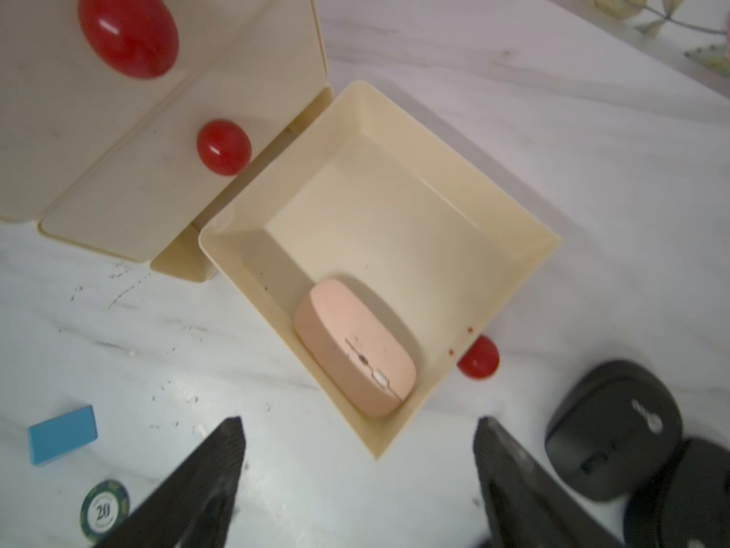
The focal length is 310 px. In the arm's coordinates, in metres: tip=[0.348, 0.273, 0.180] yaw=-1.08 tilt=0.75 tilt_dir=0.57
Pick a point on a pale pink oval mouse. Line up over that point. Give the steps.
Pale pink oval mouse: at (355, 346)
Where the gripper would land: (374, 391)
Offset right in the picture: about -0.014 m
Offset up in the picture: about 0.030 m
Picture right, in the arm's axes = (cos(yaw), sin(yaw)) = (cos(-1.08), sin(-1.08)) = (0.471, -0.882)
Picture up, in the arm's axes = (-sin(yaw), cos(yaw)) = (0.882, 0.471)
Move = offset right * picture right + offset up * picture up = -0.014 * (0.471, -0.882) + 0.030 * (0.882, 0.471) = (0.020, 0.026) m
New position = tip + move = (0.348, 0.273) + (0.020, 0.026) = (0.368, 0.299) m
Length of the move = sqrt(0.020^2 + 0.026^2) = 0.033 m
Already lined up (within 0.02 m)? 0.033 >= 0.02, so no
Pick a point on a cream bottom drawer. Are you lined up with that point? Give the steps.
Cream bottom drawer: at (381, 203)
Where the gripper would land: (374, 391)
Offset right in the picture: about 0.007 m
Offset up in the picture: about 0.153 m
Picture right, in the arm's axes = (cos(yaw), sin(yaw)) = (cos(-1.08), sin(-1.08)) = (0.471, -0.882)
Picture up, in the arm's axes = (-sin(yaw), cos(yaw)) = (0.882, 0.471)
Move = offset right * picture right + offset up * picture up = 0.007 * (0.471, -0.882) + 0.153 * (0.882, 0.471) = (0.138, 0.066) m
New position = tip + move = (0.348, 0.273) + (0.138, 0.066) = (0.486, 0.339) m
Length of the move = sqrt(0.138^2 + 0.066^2) = 0.153 m
Lined up (within 0.02 m)? 0.153 >= 0.02, so no
